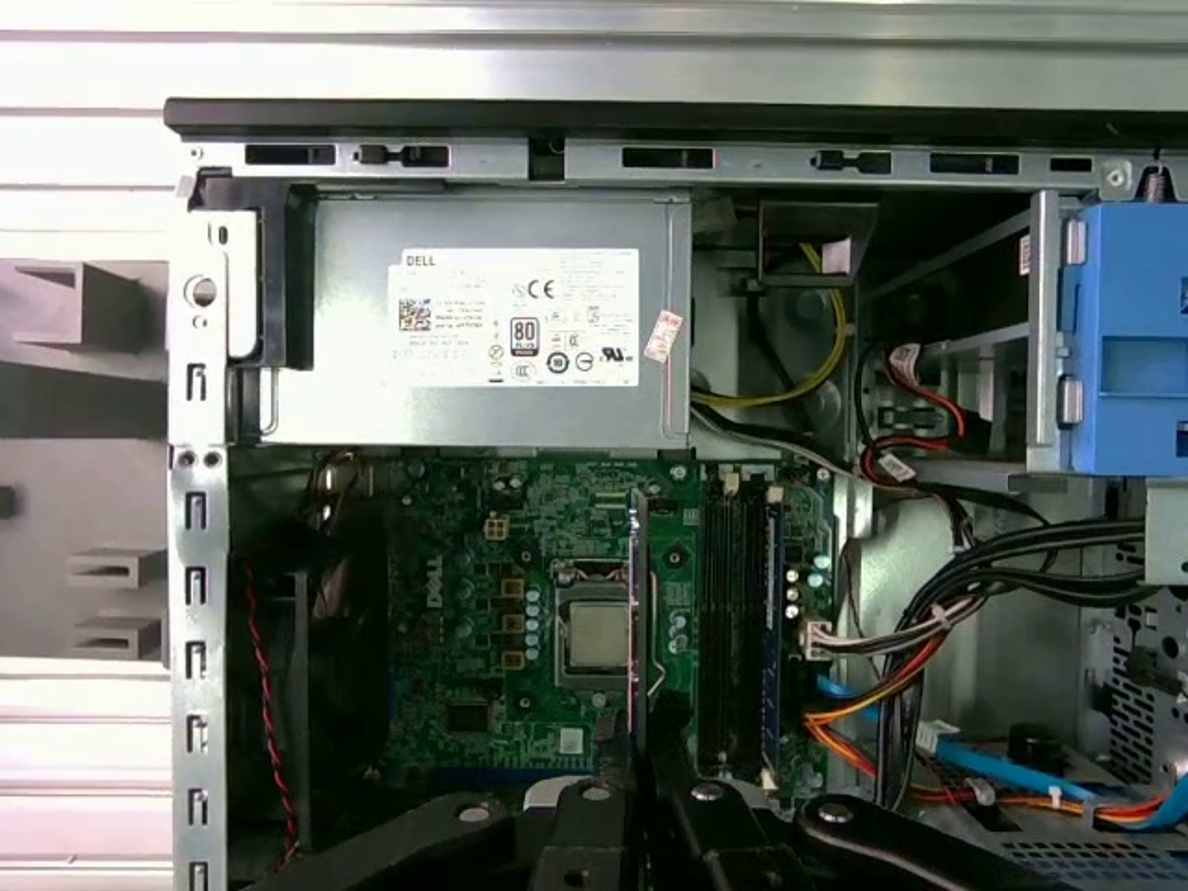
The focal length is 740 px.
Q1. Please tell me how long the grey power supply is.
A1. 11.6 centimetres

Q2. In the real world, how wide is the grey power supply?
A2. 7.8 centimetres

Q3. Need depth of the long black sockets from the camera.
A3. 36.7 centimetres

Q4. Next, the distance between the long black sockets @ (734, 615) and the grey power supply @ (492, 325).
A4. 21.0 centimetres

Q5. What's the depth to the grey power supply?
A5. 22.8 centimetres

